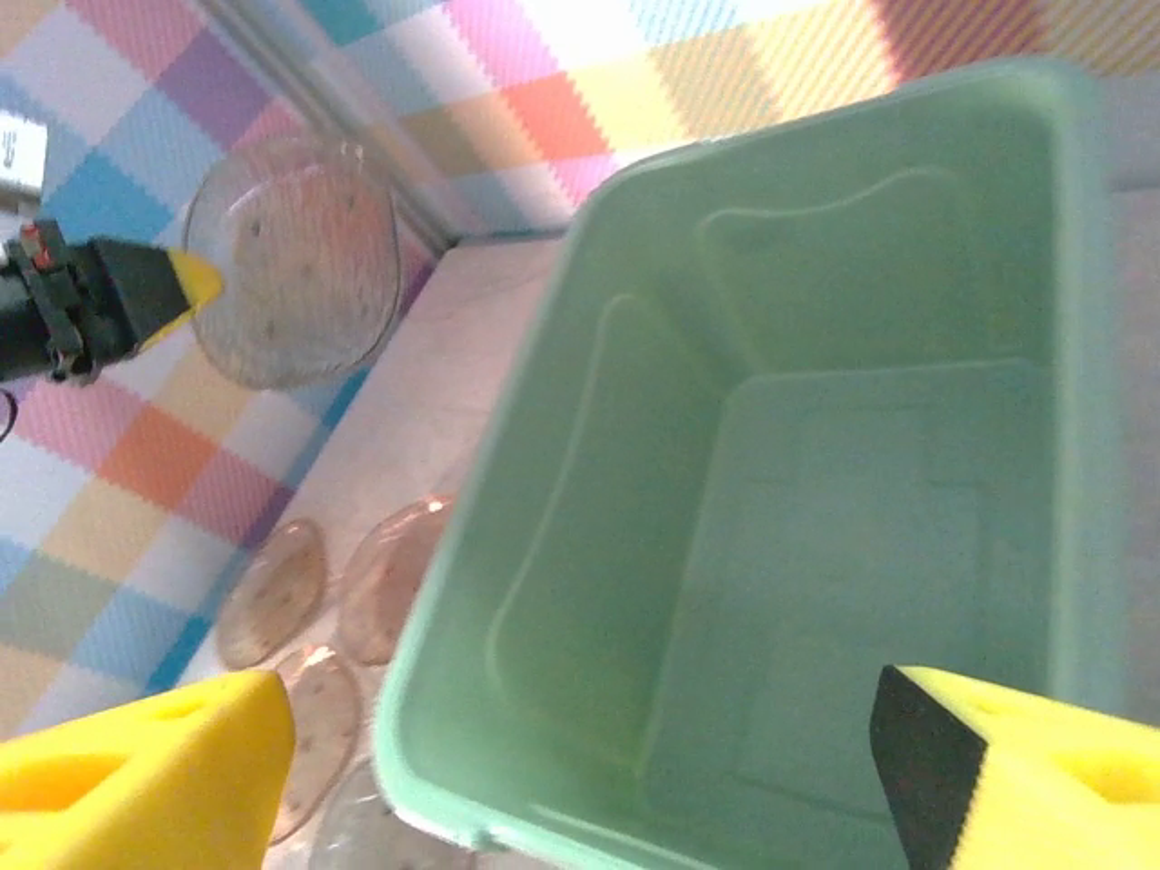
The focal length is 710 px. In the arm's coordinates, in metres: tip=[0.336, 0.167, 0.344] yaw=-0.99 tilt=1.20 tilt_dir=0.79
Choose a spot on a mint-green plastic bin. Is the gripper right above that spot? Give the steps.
Mint-green plastic bin: at (803, 444)
Going straight down, the gripper lands: below the image
Gap right in the image ≈ -0.002 m
Gap up in the image ≈ 0.269 m
Image right, in the arm's axes = (cos(yaw), sin(yaw)) = (cos(-0.99), sin(-0.99)) = (0.549, -0.836)
Image up, in the arm's axes = (-sin(yaw), cos(yaw)) = (0.836, 0.549)
Move = gap right × image right + gap up × image up = -0.002 × (0.549, -0.836) + 0.269 × (0.836, 0.549) = (0.224, 0.149) m
Goal = tip + move = (0.336, 0.167) + (0.224, 0.149) = (0.560, 0.316) m
Length of the move = √(0.224² + 0.149²) = 0.269 m
Lined up (within 0.02 m)? 0.269 ≥ 0.02, so no
